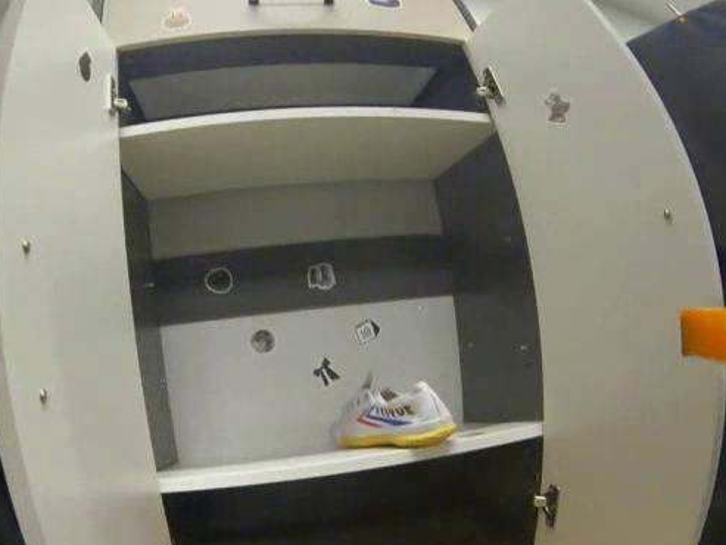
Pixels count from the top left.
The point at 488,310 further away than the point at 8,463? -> yes
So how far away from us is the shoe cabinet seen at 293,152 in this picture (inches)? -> about 23.5 inches
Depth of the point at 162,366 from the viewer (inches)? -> about 22.5 inches
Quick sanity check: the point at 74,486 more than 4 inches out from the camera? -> yes
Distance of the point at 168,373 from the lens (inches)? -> about 23.4 inches
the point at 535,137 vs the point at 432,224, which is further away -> the point at 432,224
